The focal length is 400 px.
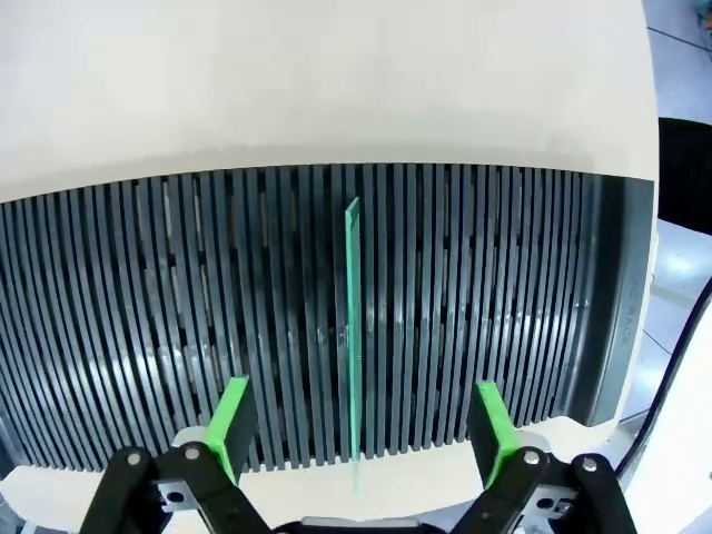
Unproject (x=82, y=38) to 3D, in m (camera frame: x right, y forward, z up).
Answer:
(-0.155, 0.157, 0.136)

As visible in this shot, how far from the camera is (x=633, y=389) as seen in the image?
154.7 cm

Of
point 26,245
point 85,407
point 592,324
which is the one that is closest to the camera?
point 26,245

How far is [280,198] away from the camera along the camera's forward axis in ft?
0.617

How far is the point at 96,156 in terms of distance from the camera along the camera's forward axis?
0.178 metres

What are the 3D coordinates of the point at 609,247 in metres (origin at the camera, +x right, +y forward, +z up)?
(0.163, 0.219, 0.019)

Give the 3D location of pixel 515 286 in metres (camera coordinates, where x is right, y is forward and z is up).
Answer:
(0.096, 0.227, -0.005)

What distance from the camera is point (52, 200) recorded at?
161mm

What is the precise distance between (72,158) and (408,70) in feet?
0.642

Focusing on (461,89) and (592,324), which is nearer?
(461,89)

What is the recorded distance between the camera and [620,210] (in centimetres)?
20.8

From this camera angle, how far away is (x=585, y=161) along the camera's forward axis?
239mm

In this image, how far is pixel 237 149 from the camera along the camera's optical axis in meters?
0.195

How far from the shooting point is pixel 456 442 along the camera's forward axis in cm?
27.1

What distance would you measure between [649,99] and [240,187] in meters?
0.319

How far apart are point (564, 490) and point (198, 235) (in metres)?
0.185

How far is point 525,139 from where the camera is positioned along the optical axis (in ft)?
0.742

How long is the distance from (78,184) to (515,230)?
25.0 cm

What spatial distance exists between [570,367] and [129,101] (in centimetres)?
32.6

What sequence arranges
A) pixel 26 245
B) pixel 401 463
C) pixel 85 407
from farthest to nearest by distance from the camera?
1. pixel 401 463
2. pixel 85 407
3. pixel 26 245

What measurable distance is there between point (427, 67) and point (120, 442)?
0.947 ft

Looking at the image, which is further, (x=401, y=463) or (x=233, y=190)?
(x=401, y=463)

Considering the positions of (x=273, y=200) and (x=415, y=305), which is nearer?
(x=273, y=200)
